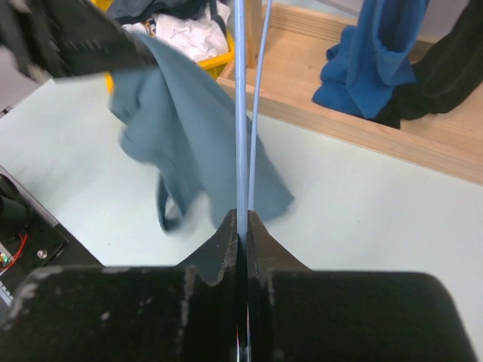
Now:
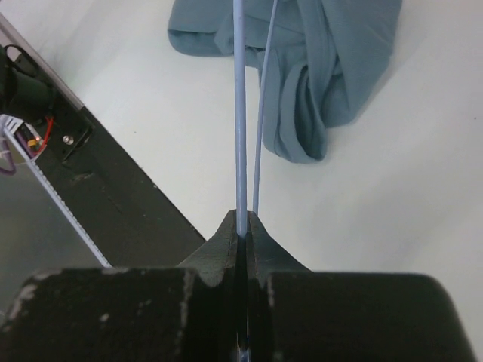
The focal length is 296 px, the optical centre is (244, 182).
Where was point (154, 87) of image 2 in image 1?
[127, 206]
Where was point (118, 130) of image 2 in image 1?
[92, 242]
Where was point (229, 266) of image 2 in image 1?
on the gripper
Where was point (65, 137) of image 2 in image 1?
[39, 252]
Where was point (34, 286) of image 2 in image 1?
on the gripper
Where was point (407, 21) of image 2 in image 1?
[309, 162]
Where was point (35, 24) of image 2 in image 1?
[15, 154]
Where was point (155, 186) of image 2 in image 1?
hidden
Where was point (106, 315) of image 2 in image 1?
on the gripper
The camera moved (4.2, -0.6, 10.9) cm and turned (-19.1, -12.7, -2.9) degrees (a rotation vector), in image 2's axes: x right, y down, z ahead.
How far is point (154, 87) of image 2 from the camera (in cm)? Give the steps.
In image 1: (127, 206)
Lens distortion: small
Corrected for the turn = (127, 206) rotated by (19.1, 12.7, 2.9) degrees = (197, 103)
Shift in x = 197 − 154 = 43 px
Pixels from centre = 197 − 244 = -47 px
Depth = (focal length × move right − pixels from centre × move ahead) / shift = (296 × 4.2 − (-47) × 10.9) / 43 = (1243.2 − (-512.3)) / 43 = 1755.5 / 43 = 40.8 cm
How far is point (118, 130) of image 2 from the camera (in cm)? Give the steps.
In image 1: (92, 242)
Lens distortion: small
Corrected for the turn = (92, 242) rotated by (19.1, 12.7, 2.9) degrees = (169, 136)
Shift in x = 169 − 118 = 51 px
Pixels from centre = 169 − 244 = -75 px
Depth = (focal length × move right − pixels from centre × move ahead) / shift = (296 × 4.2 − (-75) × 10.9) / 51 = (1243.2 − (-817.5)) / 51 = 2060.7 / 51 = 40.4 cm
